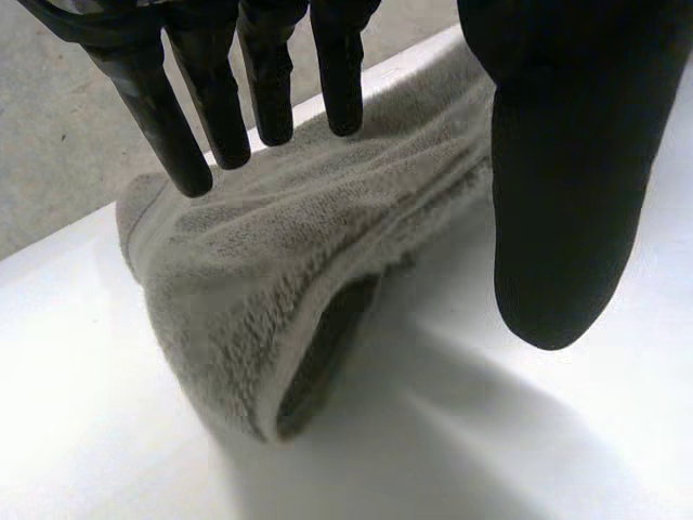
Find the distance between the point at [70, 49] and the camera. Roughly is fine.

Roughly 0.53 meters.

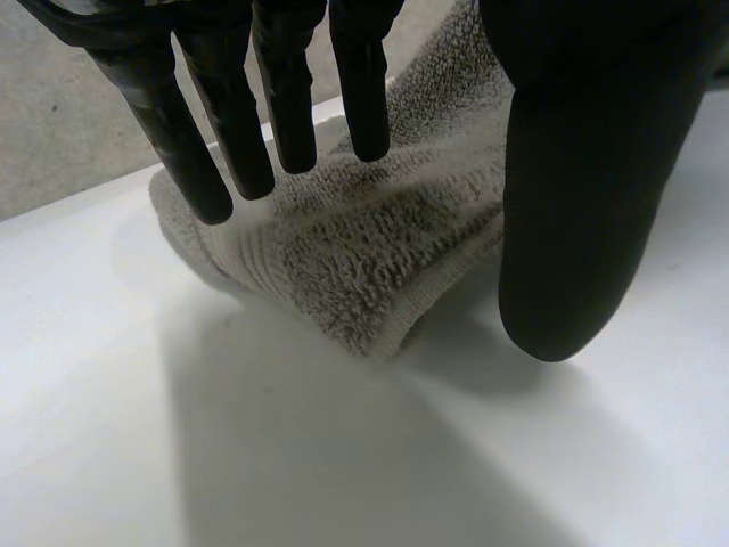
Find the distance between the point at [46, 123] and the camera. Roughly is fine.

Roughly 0.54 meters.

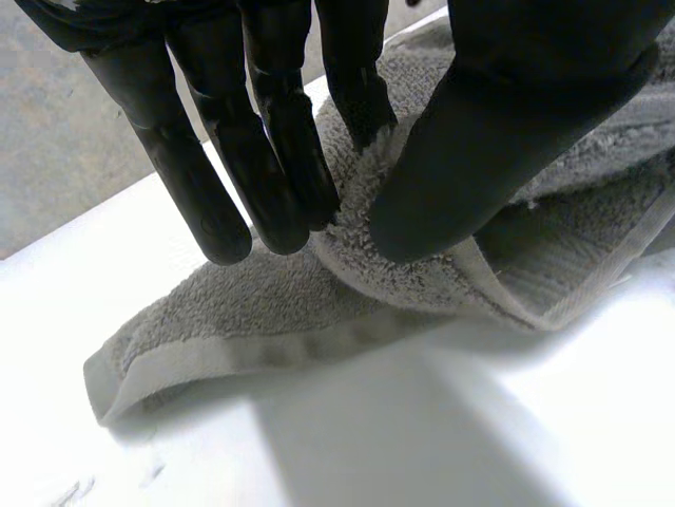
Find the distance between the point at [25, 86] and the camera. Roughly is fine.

Roughly 0.57 meters.

